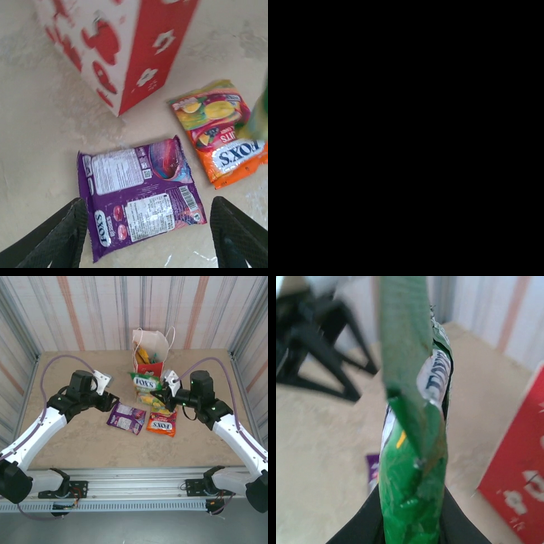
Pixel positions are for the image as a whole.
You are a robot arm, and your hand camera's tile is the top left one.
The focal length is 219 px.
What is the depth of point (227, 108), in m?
0.35
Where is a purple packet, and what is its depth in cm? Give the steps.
Pixel: (137, 195)
Edge pixels: (131, 148), (149, 237)
Size in pixels = √((149 − 131)² + (237 − 148)²) = 91 px
Real size ≈ 11.7 cm
Depth = focal length × real size ÷ size in pixels = 219 × 11.7 ÷ 91 = 28.2 cm
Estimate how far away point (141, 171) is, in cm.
28.7
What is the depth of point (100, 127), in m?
0.34
